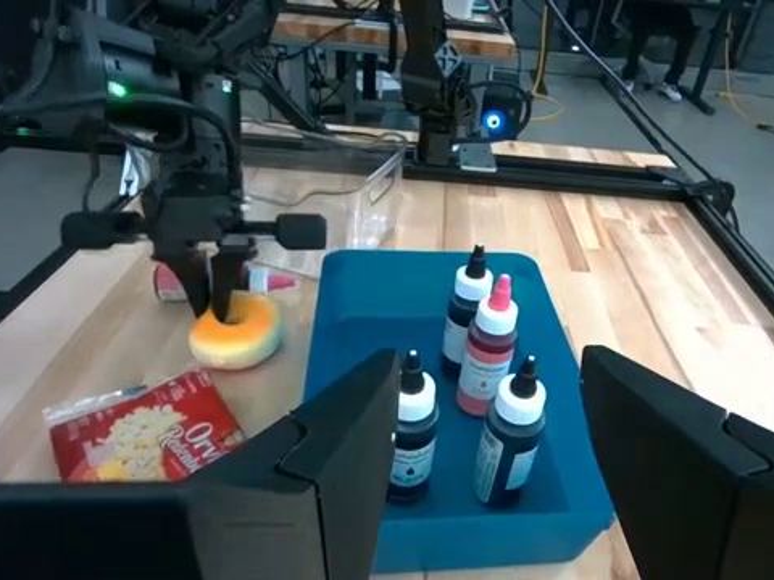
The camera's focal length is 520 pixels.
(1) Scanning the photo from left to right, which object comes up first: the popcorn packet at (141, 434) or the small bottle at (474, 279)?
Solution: The popcorn packet
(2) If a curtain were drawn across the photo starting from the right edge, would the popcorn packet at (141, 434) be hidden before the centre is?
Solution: No
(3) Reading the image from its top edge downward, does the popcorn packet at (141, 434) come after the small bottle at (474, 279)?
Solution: Yes
